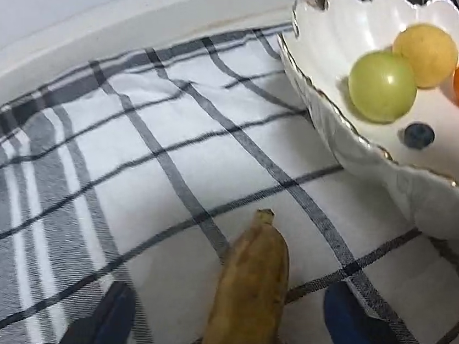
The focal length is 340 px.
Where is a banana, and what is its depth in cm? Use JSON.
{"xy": [252, 286], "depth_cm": 13.4}
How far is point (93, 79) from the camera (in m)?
0.282
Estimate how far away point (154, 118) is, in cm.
24.8
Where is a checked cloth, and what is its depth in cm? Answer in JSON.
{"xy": [133, 166], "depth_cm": 21.8}
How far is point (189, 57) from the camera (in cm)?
29.8
